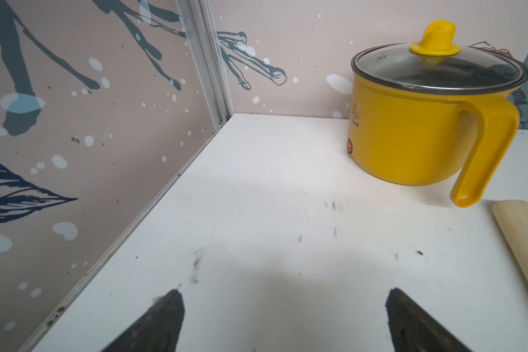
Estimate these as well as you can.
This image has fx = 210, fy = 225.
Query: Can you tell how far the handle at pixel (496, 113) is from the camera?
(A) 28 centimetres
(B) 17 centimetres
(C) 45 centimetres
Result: (B) 17 centimetres
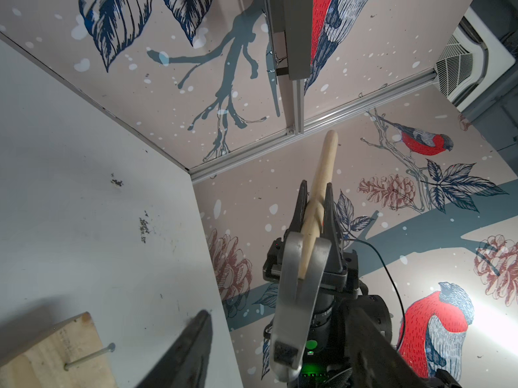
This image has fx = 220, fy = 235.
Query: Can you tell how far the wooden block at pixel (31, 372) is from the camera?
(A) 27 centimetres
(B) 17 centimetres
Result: (B) 17 centimetres
